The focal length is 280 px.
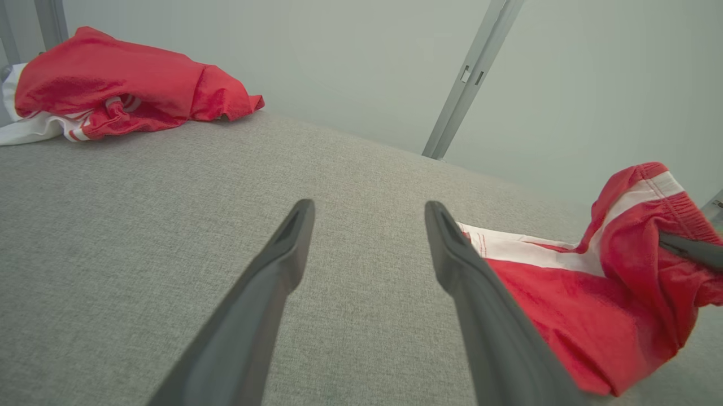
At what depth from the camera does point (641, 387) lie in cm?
21.8

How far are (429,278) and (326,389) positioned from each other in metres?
0.121

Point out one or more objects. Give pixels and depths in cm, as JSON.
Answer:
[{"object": "garment", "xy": [564, 304], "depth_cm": 23.1}]

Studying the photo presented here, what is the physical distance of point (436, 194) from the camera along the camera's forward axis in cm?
36.2

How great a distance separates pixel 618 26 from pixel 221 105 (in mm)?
892

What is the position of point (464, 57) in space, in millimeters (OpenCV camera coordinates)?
(253, -337, 673)

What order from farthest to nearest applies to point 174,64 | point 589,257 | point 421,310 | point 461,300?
point 174,64
point 589,257
point 421,310
point 461,300

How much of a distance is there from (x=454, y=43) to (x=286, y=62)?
16.24 inches

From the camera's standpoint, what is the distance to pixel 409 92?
720mm

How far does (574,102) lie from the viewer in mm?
731

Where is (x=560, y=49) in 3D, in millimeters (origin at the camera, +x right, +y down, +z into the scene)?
(489, -358, 663)

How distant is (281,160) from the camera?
0.321 metres

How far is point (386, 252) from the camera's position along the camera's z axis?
25.0 centimetres

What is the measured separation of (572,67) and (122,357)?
951 mm

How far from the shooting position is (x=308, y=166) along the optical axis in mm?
329

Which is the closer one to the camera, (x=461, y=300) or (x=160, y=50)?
(x=461, y=300)

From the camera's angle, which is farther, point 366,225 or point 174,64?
point 174,64

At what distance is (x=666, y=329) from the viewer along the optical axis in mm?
215
